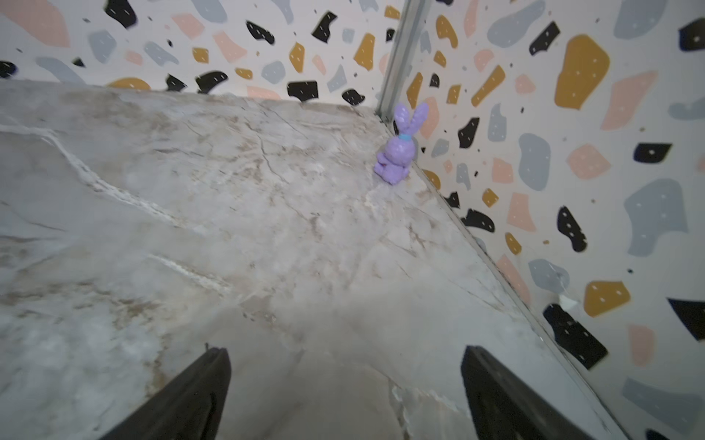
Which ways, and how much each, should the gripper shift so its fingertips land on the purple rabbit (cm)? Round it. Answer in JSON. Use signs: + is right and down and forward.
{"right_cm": 5, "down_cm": -2, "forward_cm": 23}
